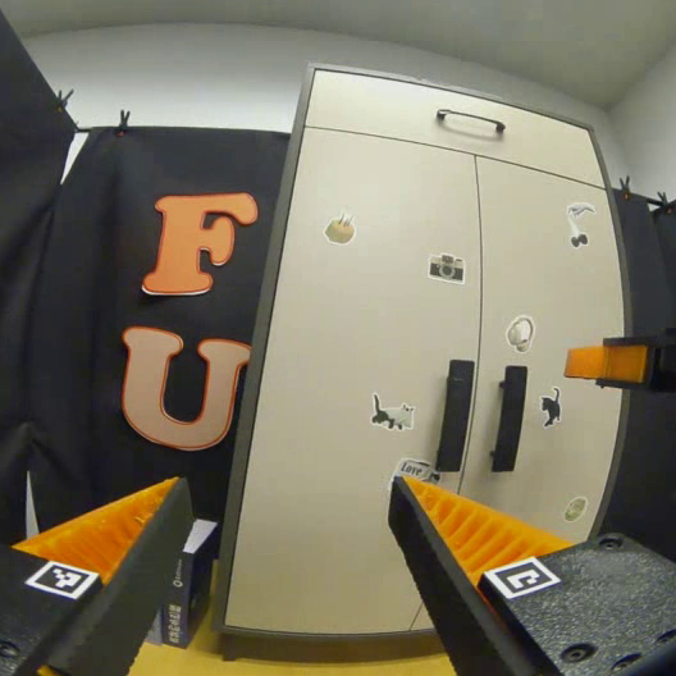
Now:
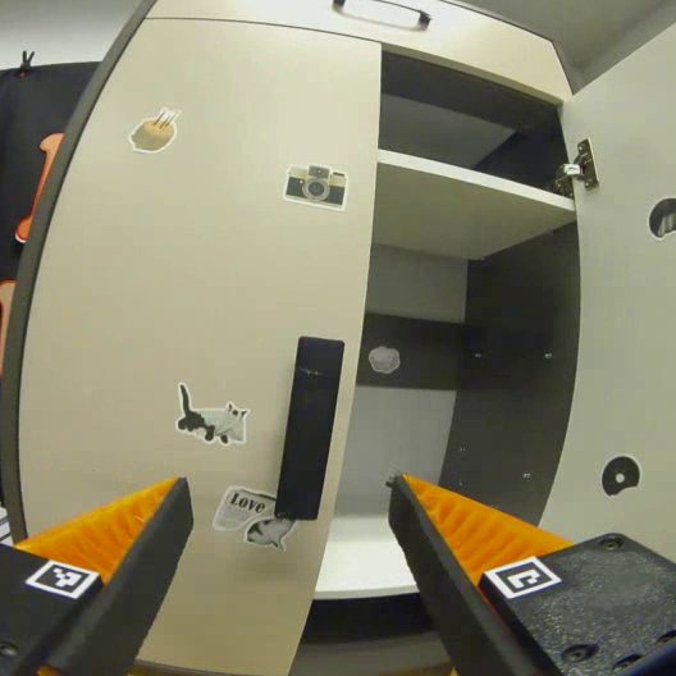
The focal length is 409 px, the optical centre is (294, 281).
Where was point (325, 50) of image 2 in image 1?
[438, 162]
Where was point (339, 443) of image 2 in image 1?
[468, 427]
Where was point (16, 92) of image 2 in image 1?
[118, 151]
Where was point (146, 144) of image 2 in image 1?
[336, 238]
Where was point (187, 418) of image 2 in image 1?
[378, 415]
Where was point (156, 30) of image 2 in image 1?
[317, 139]
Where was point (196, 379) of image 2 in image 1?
[382, 391]
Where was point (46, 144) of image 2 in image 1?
[162, 204]
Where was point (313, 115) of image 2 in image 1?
[439, 217]
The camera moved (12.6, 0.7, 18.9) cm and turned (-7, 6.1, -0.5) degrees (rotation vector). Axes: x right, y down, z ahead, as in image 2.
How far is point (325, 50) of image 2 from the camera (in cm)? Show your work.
Match in image 1: (438, 162)
Lens distortion: too large to triangulate
Estimated depth ~ 35.8 cm
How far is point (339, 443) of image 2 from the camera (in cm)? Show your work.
Match in image 1: (468, 427)
Lens distortion: too large to triangulate
Estimated depth ~ 28.6 cm
